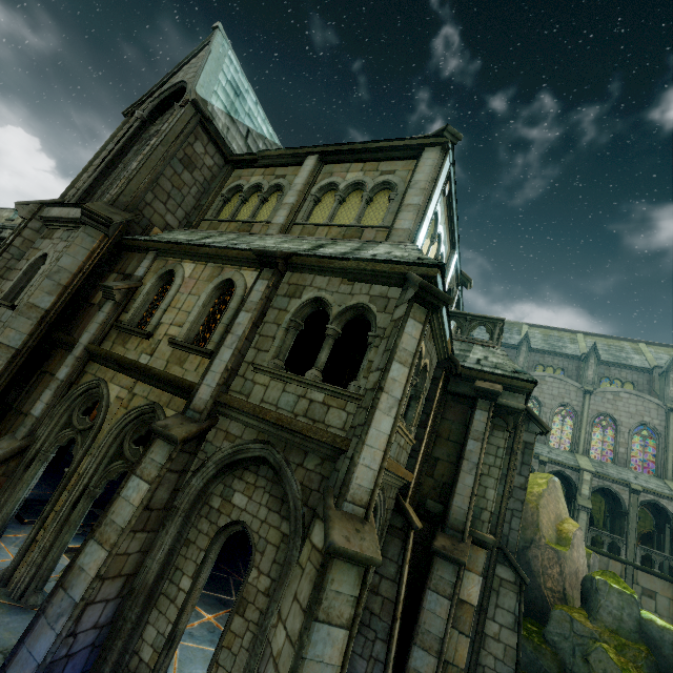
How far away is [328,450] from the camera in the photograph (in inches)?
221

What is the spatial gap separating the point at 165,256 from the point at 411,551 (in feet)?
34.3

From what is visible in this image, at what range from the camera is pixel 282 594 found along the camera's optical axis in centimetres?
504

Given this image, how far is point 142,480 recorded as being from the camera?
5930mm

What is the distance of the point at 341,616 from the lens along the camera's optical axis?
4324mm

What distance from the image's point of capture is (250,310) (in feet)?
24.3

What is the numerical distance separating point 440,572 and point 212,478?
18.9 ft

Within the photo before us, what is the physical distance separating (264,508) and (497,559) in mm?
7572

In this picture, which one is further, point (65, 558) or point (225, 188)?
point (225, 188)

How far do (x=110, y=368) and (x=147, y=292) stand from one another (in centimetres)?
229

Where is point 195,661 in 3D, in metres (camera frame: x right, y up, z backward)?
(-2.85, -6.55, -6.77)

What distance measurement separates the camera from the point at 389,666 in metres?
6.88

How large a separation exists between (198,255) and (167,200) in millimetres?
4428

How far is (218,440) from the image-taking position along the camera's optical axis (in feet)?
21.4

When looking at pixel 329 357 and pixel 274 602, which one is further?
pixel 329 357

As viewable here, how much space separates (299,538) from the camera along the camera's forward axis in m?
5.27

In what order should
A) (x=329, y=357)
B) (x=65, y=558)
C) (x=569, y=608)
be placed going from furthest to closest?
(x=329, y=357)
(x=569, y=608)
(x=65, y=558)

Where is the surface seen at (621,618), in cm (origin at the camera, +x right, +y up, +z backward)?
(767, -758, -904)

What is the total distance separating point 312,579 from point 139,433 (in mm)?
5170

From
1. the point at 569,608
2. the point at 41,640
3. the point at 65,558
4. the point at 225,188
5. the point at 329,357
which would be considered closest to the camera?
the point at 41,640

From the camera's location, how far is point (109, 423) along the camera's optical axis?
25.4 feet

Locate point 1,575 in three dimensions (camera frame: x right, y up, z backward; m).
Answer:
(-6.86, -4.90, -6.89)

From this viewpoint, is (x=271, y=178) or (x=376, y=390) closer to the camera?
(x=376, y=390)
